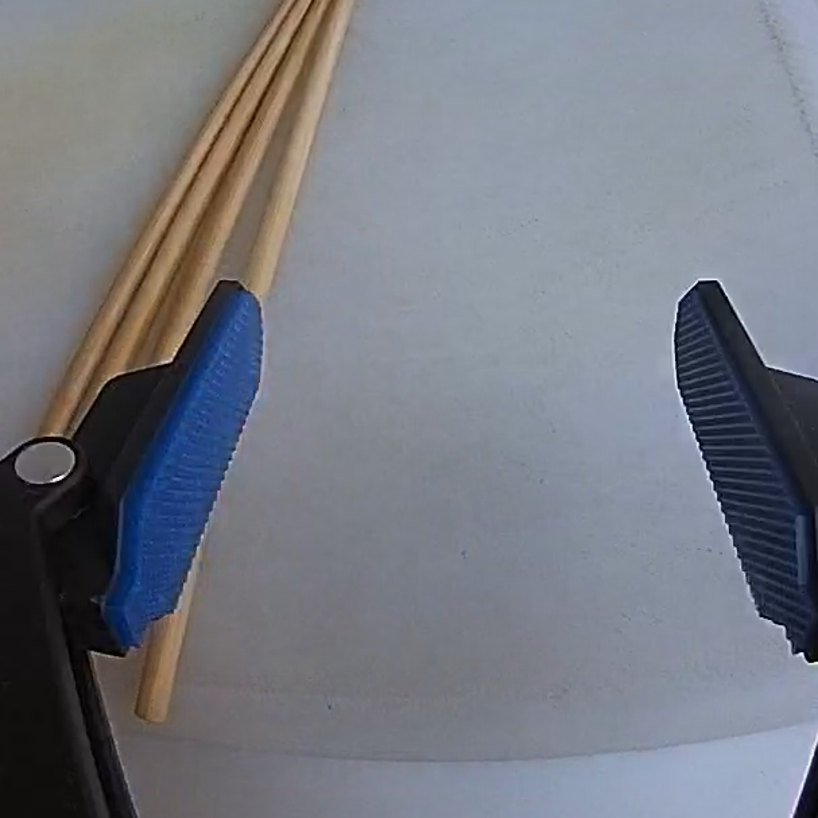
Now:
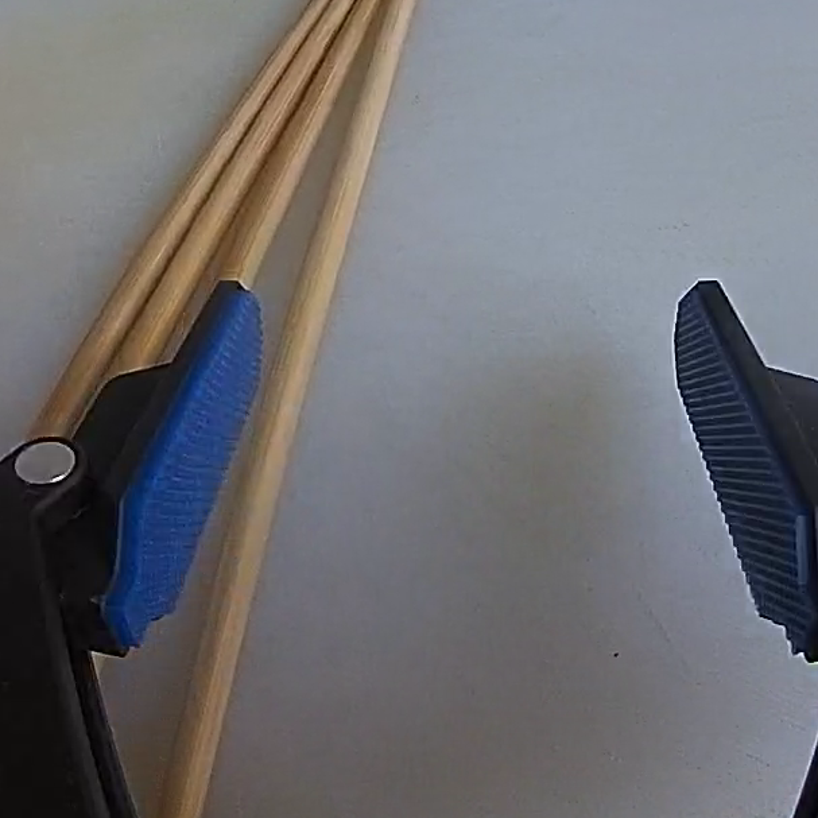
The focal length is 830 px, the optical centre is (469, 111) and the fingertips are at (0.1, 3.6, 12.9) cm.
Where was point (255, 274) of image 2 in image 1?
[216, 268]
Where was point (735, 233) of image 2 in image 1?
[599, 233]
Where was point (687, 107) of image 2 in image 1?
[568, 118]
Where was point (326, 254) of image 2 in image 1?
[267, 253]
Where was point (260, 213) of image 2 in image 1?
[219, 219]
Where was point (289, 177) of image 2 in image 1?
[241, 187]
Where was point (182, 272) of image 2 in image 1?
[159, 276]
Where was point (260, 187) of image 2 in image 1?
[220, 196]
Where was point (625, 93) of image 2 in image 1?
[517, 106]
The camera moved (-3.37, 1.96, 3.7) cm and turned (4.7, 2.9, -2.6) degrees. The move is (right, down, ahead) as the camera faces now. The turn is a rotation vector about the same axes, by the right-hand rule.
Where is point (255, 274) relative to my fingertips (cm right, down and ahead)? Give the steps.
Same point in image 1: (216, 268)
Lens distortion: too large to triangulate
Depth ≈ 15.7 cm
Right of the camera ≈ -4.2 cm
Down from the camera ≈ 3.2 cm
Offset = (right, down, depth) − fingertips = (-4.2, 3.2, 15.7) − (0.1, 3.6, 12.9) = (-4.3, -0.4, 2.8) cm
Between the fingers? no
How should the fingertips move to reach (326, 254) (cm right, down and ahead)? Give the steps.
Same point in image 1: (267, 253)
Lens distortion: small
Without the rotation = (267, 253) rotated by (-4.7, -2.9, 2.6) degrees = (210, 316)
Parallax in x = 210 − 326 = -116 px
Pixels from centre = 210 − 469 = -259 px
Depth = (focal length × move right − pixels from centre × move ahead) ÷ parallax = (830 × (-3.37) − (-259) × 3.7) ÷ (-116) = (-2797.1 − (-958.3)) ÷ (-116) = -1838.8 ÷ (-116) = 15.9 cm
Right of the camera = (x − centre x) × depth ÷ focal length = (326 − 469) × 15.9 ÷ 830 = -2.7 cm
Down from the camera = (y − centre y) × depth ÷ focal length = (254 − 111) × 15.9 ÷ 830 = 2.7 cm
Offset = (right, down, depth) − fingertips = (-2.7, 2.7, 15.9) − (0.1, 3.6, 12.9) = (-2.8, -0.9, 3.0) cm
Between the fingers? no
